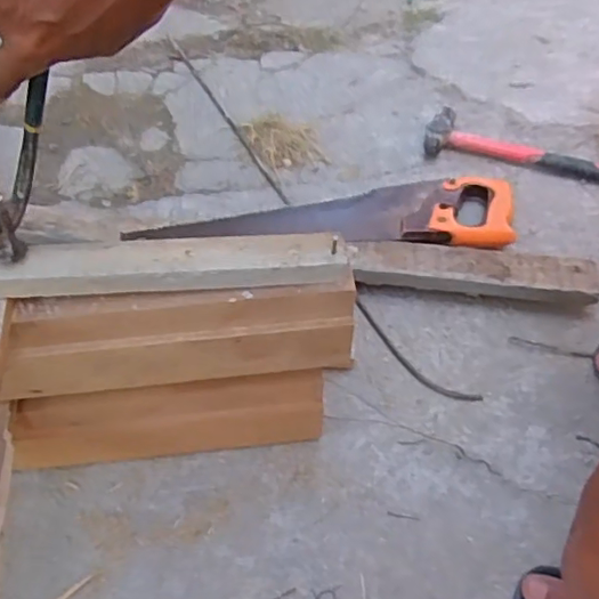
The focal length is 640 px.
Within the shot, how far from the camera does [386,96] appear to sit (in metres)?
1.038

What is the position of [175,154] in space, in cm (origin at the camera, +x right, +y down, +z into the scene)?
(-18.7, -21.2, 95.9)

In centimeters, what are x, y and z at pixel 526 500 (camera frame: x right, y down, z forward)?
(22.6, 20.2, 63.6)

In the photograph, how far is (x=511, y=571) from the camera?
0.599 m

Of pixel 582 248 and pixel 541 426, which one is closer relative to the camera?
pixel 541 426

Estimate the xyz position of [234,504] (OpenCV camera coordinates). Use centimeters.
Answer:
(-6.7, 21.0, 63.5)

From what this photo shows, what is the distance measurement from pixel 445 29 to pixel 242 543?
0.911 m

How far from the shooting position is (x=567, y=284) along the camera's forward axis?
0.761 metres

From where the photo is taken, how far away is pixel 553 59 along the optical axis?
1050mm

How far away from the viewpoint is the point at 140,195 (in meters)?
0.906

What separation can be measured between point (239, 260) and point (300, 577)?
31.5 centimetres

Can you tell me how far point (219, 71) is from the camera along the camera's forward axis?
1.099 metres

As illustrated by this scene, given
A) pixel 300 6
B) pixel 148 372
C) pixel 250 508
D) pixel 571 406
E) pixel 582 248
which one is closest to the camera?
pixel 148 372

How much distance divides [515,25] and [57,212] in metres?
0.817

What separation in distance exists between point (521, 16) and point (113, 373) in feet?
3.216

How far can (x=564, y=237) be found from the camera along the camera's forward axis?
843mm

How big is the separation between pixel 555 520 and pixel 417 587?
0.153 meters

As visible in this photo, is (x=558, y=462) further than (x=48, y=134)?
No

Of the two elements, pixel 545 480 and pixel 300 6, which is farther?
pixel 300 6

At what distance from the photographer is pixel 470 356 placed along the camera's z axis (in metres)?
0.739

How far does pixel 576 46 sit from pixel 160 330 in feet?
2.914

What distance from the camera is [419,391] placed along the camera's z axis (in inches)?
28.22

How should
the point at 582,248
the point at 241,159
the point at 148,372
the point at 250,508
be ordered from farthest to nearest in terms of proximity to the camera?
the point at 241,159 > the point at 582,248 > the point at 250,508 > the point at 148,372
